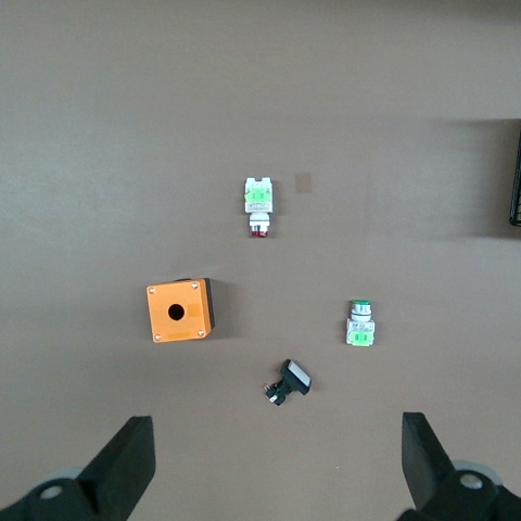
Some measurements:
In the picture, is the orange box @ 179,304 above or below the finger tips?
above
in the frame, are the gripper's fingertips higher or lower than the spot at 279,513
higher
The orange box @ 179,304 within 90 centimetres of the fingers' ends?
yep
